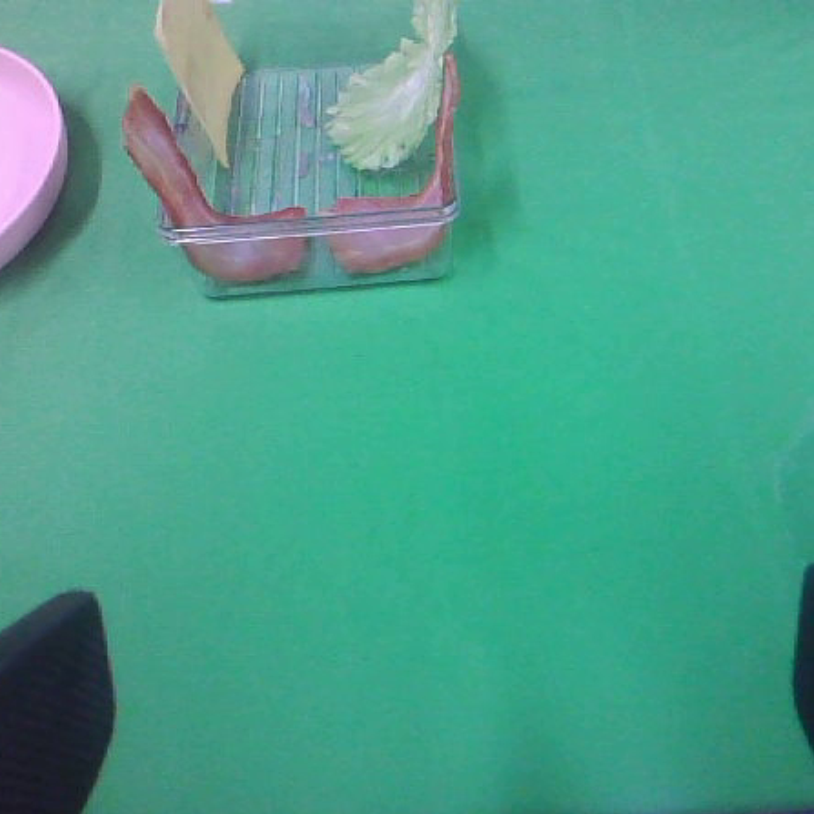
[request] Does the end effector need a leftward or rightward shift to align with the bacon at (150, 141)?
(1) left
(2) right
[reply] 1
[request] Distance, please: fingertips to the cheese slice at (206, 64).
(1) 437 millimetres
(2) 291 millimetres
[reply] 1
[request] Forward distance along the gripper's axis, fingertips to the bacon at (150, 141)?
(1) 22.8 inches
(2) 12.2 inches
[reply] 2
